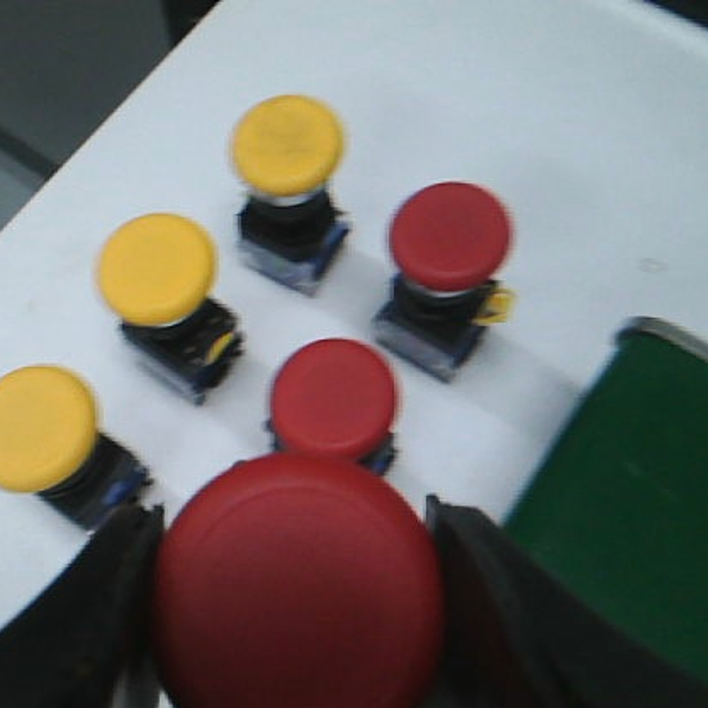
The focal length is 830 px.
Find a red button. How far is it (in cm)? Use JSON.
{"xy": [297, 612], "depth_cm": 10.4}
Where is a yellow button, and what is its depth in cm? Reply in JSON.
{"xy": [286, 140], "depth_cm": 27.3}
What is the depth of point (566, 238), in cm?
33.8
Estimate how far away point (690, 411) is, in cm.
23.6
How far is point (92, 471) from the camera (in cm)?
26.3
